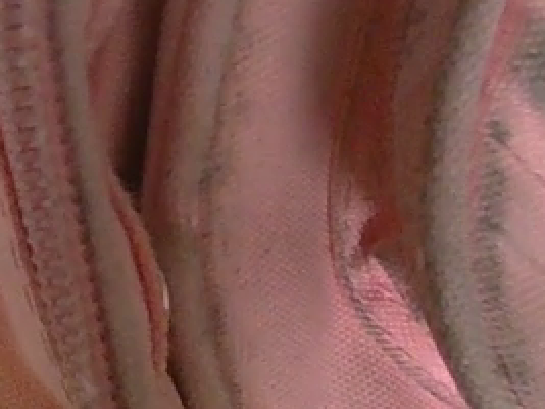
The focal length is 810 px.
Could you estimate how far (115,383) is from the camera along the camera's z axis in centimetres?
7.0

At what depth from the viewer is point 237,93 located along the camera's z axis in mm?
128

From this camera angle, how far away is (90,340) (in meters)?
0.069

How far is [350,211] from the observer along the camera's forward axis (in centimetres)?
14.8

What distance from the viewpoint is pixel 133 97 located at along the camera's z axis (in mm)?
127

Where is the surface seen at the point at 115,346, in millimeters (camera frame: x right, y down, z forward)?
(-14, 13, 70)

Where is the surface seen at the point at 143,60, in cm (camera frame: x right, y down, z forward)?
(-2.0, -2.3, 12.6)

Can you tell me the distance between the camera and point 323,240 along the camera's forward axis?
0.482ft

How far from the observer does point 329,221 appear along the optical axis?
0.482 feet

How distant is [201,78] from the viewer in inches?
4.89

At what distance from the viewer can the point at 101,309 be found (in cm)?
7.0
